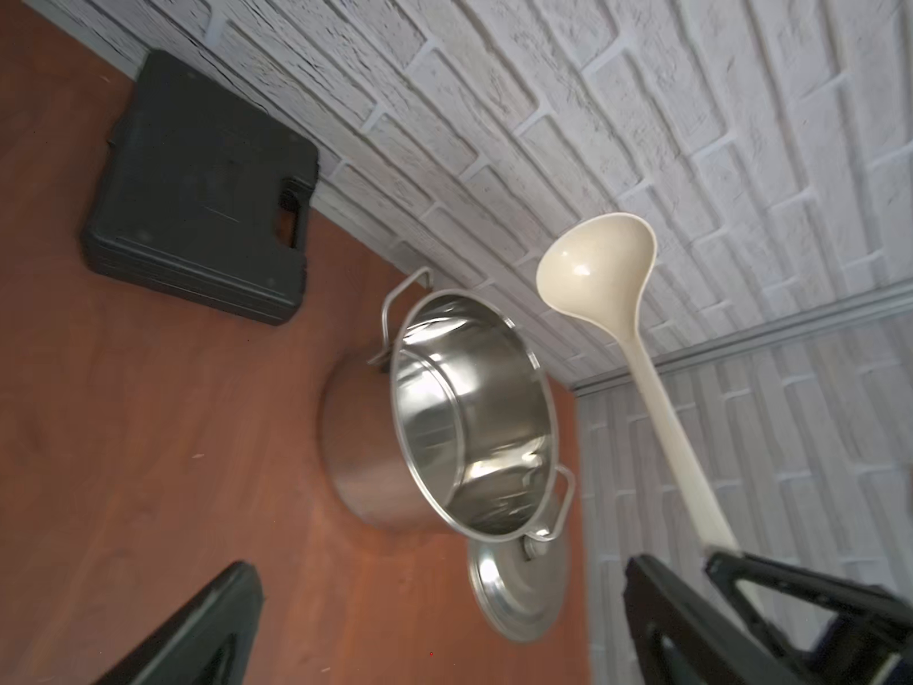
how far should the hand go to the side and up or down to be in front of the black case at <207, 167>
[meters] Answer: 0.240 m to the left, then 0.069 m up
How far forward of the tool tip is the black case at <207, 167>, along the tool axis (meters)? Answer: Approx. 0.366 m
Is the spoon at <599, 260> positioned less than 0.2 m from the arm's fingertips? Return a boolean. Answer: False
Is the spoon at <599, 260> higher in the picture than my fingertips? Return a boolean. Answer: True
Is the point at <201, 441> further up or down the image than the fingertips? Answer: Up
